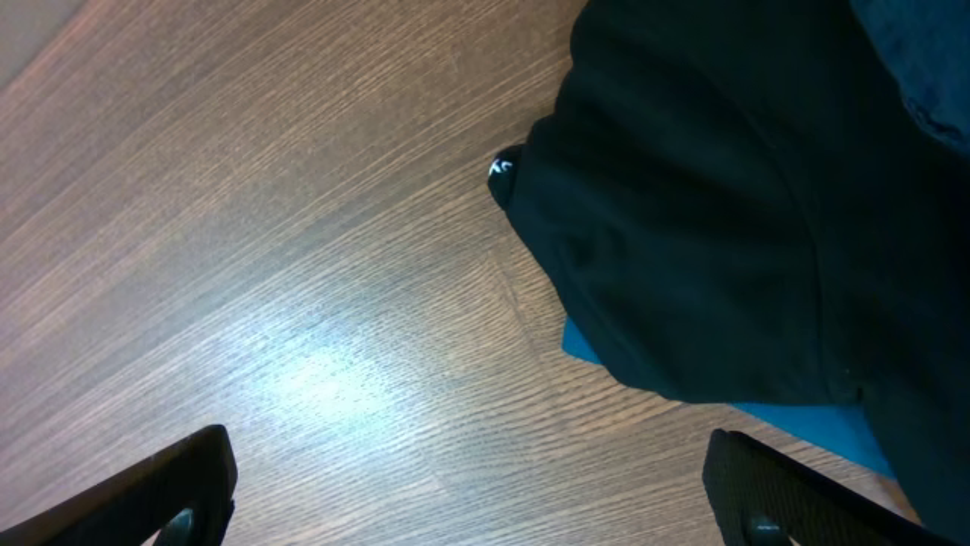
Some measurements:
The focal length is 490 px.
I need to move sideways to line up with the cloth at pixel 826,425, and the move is 13.7 centimetres to the right.
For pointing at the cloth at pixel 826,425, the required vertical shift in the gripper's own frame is down.
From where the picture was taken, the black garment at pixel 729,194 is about 18.9 centimetres away.
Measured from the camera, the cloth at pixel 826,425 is 19.4 centimetres away.
